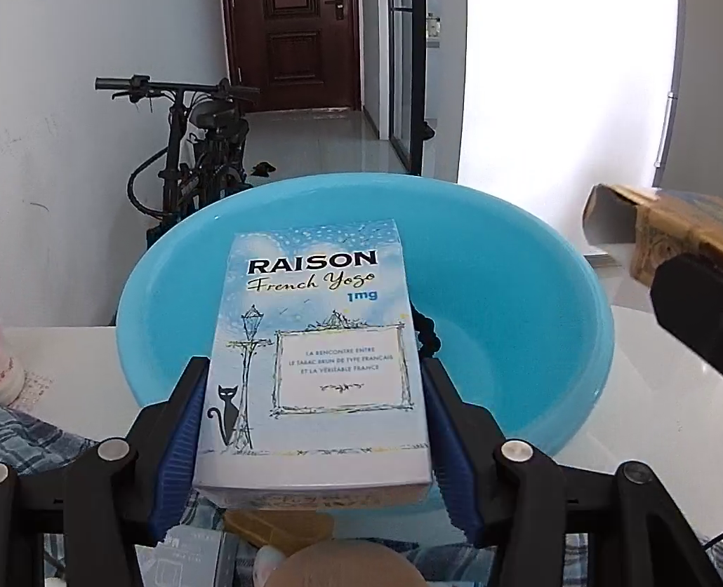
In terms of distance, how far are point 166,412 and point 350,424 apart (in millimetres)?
41

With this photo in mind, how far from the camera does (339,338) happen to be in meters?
0.110

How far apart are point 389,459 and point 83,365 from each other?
37.3cm

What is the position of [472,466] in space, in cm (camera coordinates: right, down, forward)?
(2.1, 3.3, 7.5)

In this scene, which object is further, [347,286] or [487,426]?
[347,286]

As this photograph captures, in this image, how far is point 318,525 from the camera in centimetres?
22.0

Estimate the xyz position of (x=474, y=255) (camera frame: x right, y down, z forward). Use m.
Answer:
(0.099, -0.032, 0.368)

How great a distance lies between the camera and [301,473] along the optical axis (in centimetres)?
8.8

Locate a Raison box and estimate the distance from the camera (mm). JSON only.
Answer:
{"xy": [316, 362], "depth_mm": 105}

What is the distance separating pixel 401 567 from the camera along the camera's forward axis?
175 mm

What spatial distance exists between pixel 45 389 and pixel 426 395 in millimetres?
377

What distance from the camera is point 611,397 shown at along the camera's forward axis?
0.307 m

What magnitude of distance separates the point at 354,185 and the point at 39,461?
34.7cm

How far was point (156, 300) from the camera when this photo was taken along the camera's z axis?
0.248 metres

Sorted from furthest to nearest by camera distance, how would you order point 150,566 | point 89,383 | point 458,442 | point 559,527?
point 89,383
point 150,566
point 458,442
point 559,527

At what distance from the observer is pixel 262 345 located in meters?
0.108

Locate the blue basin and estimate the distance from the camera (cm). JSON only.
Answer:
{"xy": [527, 285], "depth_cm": 32.6}

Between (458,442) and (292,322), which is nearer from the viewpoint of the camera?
(458,442)

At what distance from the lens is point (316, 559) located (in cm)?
17.6
